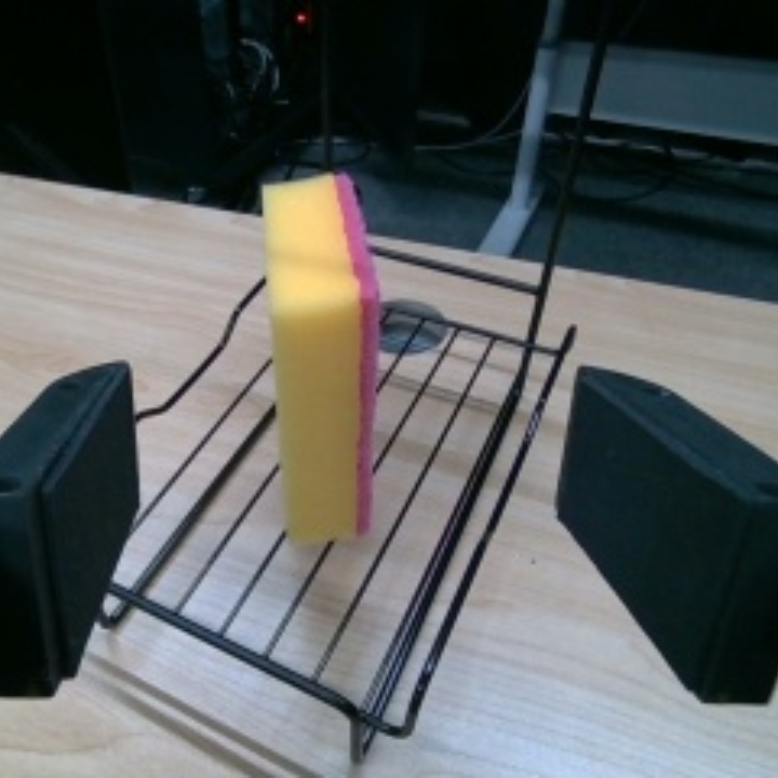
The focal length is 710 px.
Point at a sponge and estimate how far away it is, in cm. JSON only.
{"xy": [319, 354], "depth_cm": 19.6}
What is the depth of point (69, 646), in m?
0.075
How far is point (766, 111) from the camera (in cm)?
132.5
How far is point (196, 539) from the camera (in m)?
0.304
